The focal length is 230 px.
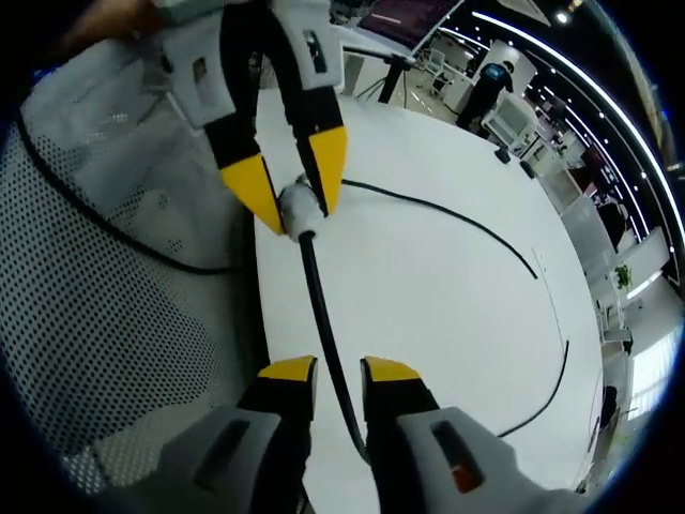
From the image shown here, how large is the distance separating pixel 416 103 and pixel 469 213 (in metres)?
3.166

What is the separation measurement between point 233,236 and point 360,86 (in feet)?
6.436

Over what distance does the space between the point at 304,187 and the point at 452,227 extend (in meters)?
0.284

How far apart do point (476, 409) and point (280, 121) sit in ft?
1.710

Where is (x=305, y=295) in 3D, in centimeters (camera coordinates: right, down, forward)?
(-3.5, 3.3, 21.3)

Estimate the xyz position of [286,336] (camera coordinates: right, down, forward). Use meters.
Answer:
(-0.050, 0.068, 0.190)

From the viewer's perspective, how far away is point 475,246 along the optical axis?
0.320 meters

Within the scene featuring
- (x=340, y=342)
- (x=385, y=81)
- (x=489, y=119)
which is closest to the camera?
(x=340, y=342)

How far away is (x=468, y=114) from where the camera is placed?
2.332 m

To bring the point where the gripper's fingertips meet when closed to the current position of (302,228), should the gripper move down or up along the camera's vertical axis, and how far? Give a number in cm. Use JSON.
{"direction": "up", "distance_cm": 7.7}

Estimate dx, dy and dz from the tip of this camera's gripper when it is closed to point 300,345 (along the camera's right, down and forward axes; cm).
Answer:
(-4.2, 1.4, 6.4)

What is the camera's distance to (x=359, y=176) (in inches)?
12.18

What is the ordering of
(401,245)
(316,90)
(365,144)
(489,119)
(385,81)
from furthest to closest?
(489,119) > (385,81) > (365,144) > (401,245) > (316,90)

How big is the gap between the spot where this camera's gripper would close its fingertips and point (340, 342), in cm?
7.8

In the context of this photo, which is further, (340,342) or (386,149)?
(386,149)

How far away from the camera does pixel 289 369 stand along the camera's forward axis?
0.087m

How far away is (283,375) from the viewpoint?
0.267 feet

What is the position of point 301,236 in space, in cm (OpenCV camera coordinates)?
(-2.0, -1.1, 10.7)

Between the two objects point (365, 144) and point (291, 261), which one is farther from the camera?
point (365, 144)

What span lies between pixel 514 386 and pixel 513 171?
28.52 inches

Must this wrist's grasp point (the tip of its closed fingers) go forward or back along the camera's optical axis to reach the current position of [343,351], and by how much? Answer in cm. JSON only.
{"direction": "forward", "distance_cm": 7.2}

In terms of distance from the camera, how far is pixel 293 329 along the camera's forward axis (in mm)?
195

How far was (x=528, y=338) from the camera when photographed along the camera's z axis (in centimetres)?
27.4

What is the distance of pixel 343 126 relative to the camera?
0.316ft

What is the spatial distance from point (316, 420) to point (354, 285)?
139 mm

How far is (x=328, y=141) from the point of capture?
9.8cm

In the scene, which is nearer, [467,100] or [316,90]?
[316,90]
